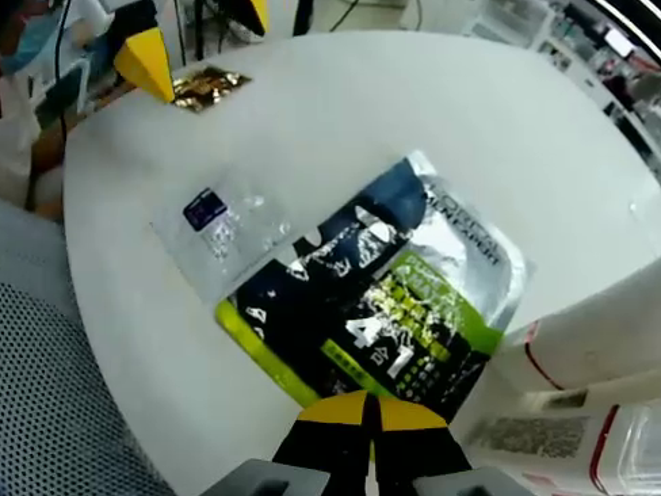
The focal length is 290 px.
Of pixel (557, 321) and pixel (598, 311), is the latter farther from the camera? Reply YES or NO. NO
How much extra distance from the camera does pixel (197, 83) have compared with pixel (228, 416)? 10.1cm
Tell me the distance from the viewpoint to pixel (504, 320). 13.9cm
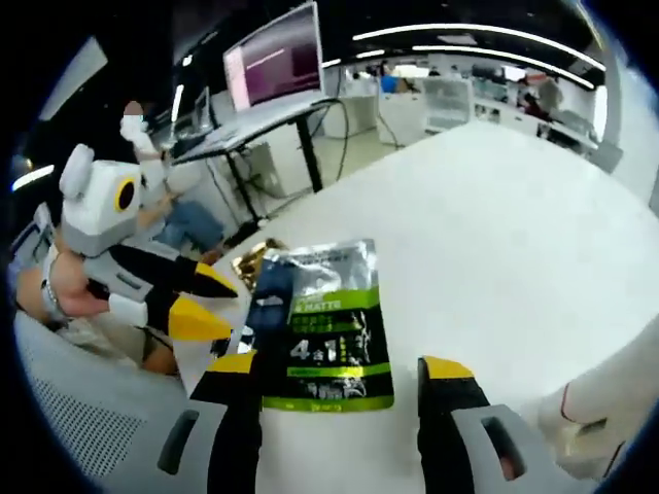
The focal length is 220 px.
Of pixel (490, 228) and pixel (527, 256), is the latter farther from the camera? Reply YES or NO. NO
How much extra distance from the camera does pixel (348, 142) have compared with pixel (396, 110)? 83.1cm
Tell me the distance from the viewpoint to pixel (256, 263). 23.3cm
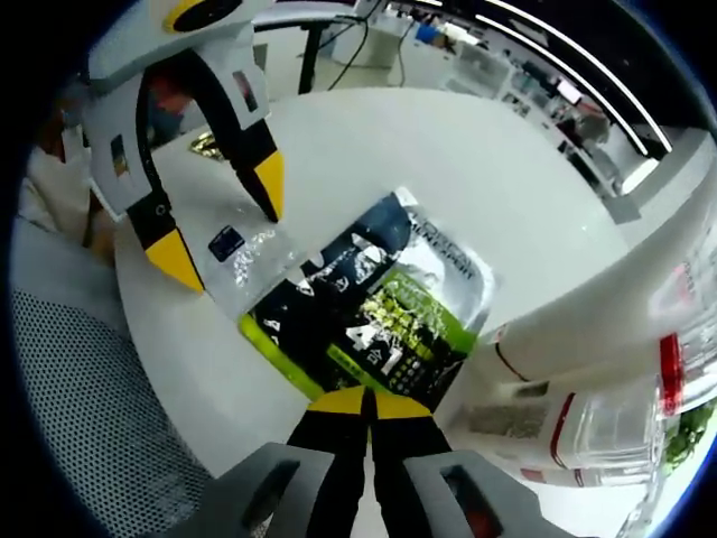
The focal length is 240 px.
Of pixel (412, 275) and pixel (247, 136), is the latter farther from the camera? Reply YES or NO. NO
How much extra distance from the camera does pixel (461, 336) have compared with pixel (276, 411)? 4.1cm
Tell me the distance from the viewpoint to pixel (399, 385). 12.5cm
